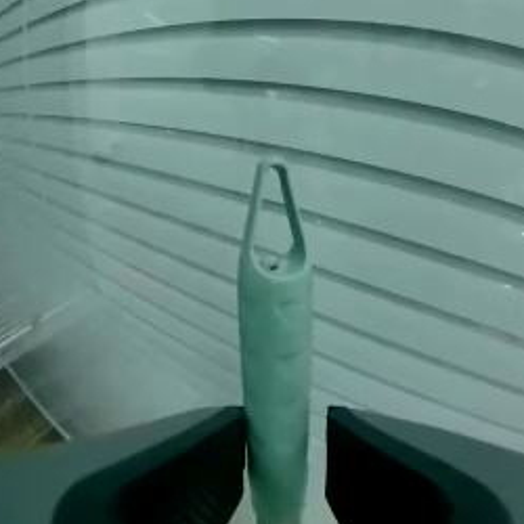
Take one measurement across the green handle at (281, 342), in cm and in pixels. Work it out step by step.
True size ≈ 2.1 cm
Edges: (242, 342), (311, 342)
Size in the image = 311 - 242 = 69 px
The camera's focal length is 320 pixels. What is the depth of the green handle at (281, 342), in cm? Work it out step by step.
Distance = focal length * true size / size in the image = 320 * 2.1 / 69 = 9.7 cm
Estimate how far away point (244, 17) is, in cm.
9.5
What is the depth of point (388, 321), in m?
0.12
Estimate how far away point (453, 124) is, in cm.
8.2
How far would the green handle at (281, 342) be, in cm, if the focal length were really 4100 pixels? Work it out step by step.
Distance = focal length * true size / size in the image = 4100 * 2.1 / 69 = 124.8 cm
